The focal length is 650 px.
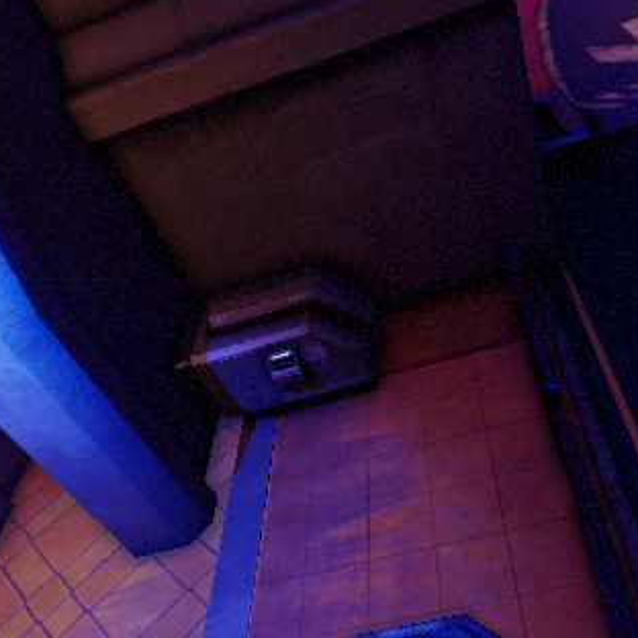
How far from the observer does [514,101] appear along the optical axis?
7893 mm

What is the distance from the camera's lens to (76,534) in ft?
27.4

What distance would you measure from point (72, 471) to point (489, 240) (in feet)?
19.2

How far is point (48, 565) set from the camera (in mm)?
8115

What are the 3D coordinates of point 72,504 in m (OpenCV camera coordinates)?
(-3.21, 2.50, 8.89)

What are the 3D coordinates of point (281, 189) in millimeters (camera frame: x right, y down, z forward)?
(-415, -1577, 8737)

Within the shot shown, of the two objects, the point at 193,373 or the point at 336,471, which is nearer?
the point at 336,471

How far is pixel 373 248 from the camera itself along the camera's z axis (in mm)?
9124

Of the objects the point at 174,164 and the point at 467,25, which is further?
the point at 174,164

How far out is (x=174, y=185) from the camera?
8.82 m

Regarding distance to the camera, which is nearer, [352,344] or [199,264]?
[352,344]

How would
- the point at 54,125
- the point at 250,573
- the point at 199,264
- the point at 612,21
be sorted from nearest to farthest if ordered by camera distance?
the point at 250,573 < the point at 54,125 < the point at 199,264 < the point at 612,21

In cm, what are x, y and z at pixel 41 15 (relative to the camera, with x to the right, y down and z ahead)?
(-297, -326, 825)

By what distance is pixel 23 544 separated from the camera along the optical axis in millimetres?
8603

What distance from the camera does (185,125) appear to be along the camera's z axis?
8.38 meters

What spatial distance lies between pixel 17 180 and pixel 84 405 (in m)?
2.21

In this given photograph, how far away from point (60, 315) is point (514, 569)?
15.5ft

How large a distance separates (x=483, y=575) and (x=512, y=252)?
3.65 m

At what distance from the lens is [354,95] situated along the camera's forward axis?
8017 mm

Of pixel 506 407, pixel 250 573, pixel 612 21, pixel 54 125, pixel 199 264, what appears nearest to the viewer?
pixel 250 573

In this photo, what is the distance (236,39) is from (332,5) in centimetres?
109

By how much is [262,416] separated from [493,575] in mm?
4039

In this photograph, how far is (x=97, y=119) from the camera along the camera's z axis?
8.14m
